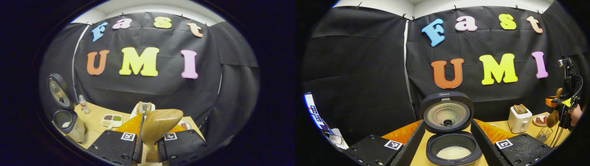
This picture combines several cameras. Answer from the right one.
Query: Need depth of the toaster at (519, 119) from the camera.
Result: 37.3 cm
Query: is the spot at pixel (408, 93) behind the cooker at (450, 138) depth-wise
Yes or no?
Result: Yes
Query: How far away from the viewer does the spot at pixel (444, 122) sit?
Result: 40.2 cm
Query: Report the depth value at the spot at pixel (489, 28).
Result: 70.1 cm
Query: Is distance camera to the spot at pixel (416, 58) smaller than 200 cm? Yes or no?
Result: Yes
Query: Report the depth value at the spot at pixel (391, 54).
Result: 81.8 cm
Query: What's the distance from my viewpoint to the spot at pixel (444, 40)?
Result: 85.9 cm
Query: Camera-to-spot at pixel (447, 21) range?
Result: 82.7 cm
